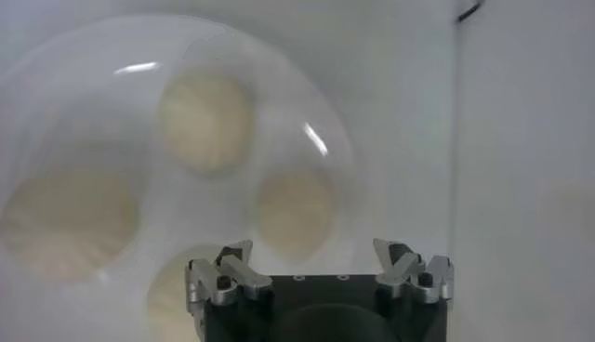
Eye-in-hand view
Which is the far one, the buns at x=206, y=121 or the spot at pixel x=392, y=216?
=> The spot at pixel x=392, y=216 is the farther one.
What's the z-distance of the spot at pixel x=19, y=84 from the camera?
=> It's 22.6 cm away.
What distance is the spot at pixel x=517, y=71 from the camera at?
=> Its depth is about 36.2 cm.
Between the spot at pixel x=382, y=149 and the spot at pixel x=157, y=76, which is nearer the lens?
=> The closer one is the spot at pixel x=157, y=76.
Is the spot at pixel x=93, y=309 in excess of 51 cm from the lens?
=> No
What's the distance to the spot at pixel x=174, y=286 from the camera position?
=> Somewhere near 26.7 cm.
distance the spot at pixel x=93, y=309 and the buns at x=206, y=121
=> Roughly 17.9 cm in a straight line.
